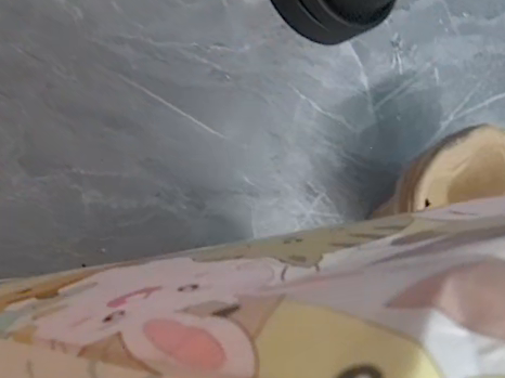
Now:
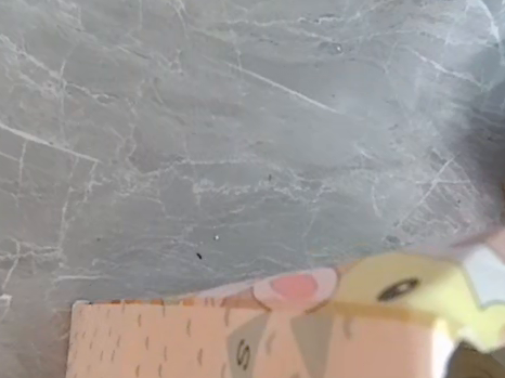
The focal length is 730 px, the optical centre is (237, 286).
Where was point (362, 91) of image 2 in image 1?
[247, 120]
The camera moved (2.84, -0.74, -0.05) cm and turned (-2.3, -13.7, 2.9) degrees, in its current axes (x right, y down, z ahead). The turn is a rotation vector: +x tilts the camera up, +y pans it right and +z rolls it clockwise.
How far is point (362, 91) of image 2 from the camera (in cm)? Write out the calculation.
Same point in image 1: (247, 120)
Lens distortion: small, but non-square pixels can throw off triangulation
Estimated depth ≈ 38.1 cm
